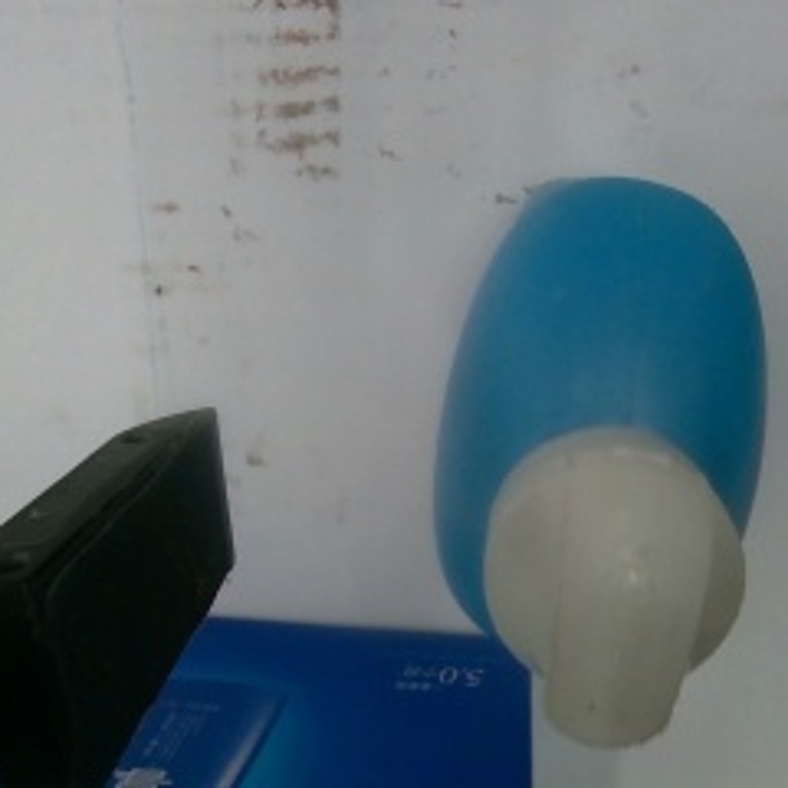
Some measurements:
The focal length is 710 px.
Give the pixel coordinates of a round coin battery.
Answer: I'd need a view that shows the round coin battery, and this one doesn't.
